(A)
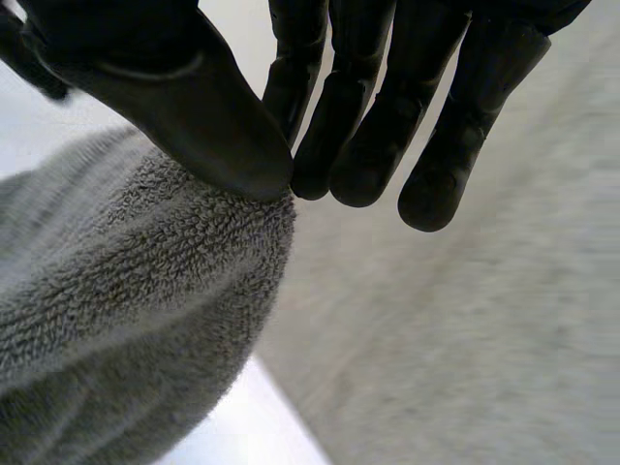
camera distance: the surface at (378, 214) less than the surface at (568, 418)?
no
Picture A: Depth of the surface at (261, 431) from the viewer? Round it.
Somewhere near 60 cm.
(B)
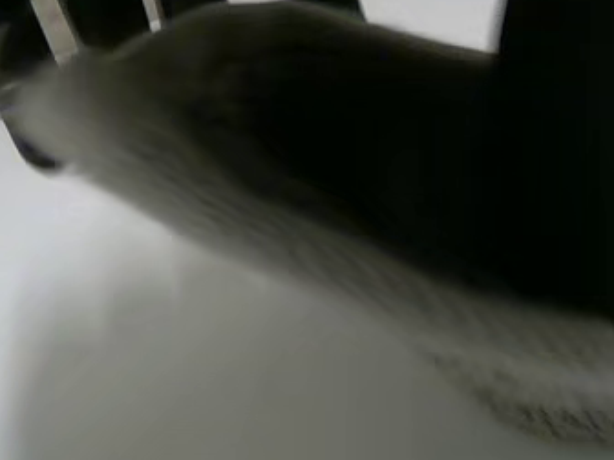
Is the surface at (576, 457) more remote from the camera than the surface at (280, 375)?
no
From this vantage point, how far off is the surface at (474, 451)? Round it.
23 cm or so.
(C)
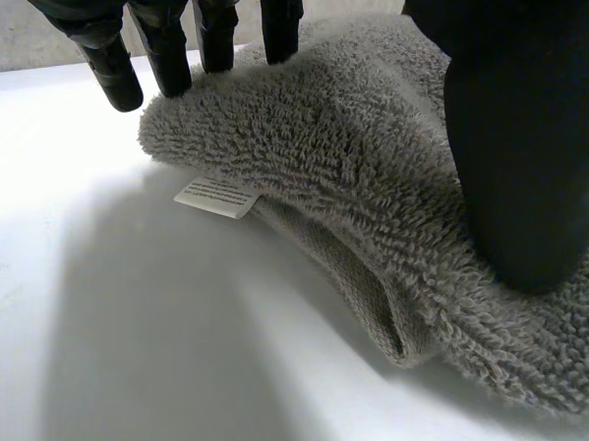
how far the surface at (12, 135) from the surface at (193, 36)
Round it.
My estimate is 35 cm.
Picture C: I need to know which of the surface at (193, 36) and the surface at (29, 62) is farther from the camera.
The surface at (193, 36), by depth.
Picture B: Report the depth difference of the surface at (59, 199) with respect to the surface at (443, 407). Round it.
12 cm more distance.
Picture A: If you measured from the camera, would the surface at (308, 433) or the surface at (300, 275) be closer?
The surface at (308, 433), I think.
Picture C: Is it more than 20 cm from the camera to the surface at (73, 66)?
yes
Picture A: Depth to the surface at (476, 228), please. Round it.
Around 61 cm.
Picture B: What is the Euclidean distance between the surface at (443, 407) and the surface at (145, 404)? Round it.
Best guess: 10 cm.
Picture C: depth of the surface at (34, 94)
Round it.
Roughly 44 cm from the viewpoint.
